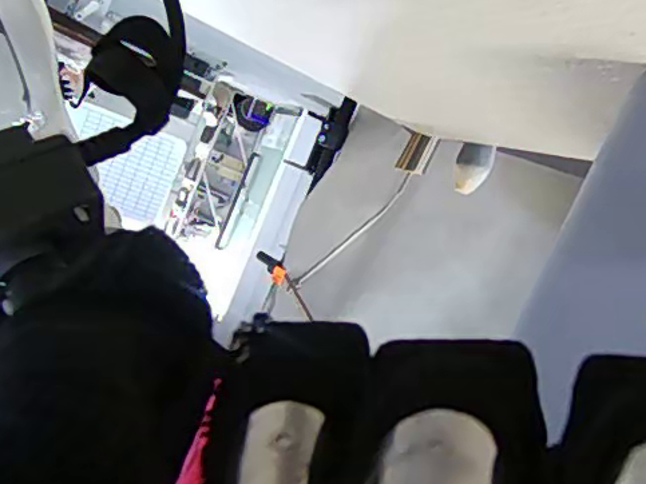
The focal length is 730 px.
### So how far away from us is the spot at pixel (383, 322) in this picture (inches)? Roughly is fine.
Close to 39 inches.

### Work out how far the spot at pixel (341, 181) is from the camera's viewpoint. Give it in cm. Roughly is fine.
I'd say 117 centimetres.

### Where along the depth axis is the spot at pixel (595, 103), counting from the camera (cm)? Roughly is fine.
Roughly 50 centimetres from the viewpoint.

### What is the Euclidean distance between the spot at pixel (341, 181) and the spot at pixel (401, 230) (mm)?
I get 177 millimetres.

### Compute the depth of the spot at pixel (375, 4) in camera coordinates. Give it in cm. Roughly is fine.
52 centimetres from the camera.

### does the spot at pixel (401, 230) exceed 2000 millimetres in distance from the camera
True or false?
false

